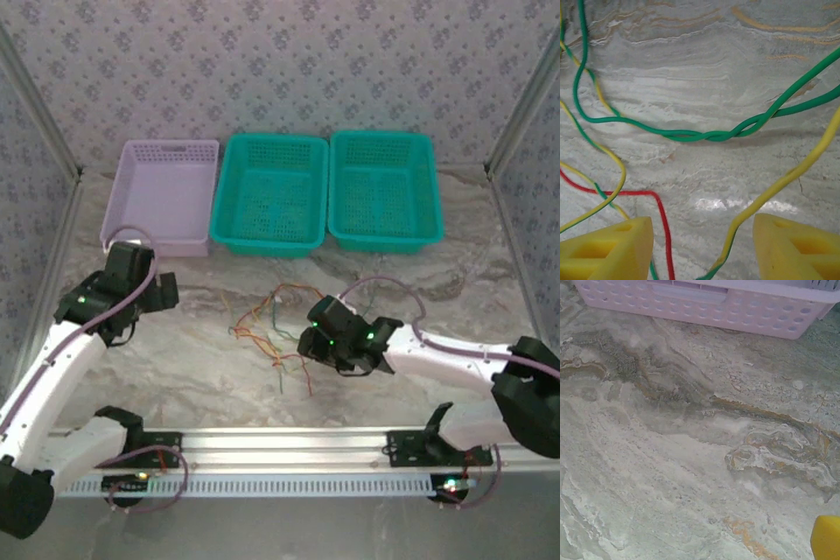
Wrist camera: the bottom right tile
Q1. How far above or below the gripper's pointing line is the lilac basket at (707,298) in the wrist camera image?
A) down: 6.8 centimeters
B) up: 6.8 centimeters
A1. B) up: 6.8 centimeters

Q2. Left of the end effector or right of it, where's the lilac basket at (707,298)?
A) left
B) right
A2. B) right

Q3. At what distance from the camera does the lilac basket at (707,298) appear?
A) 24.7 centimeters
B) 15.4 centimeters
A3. A) 24.7 centimeters

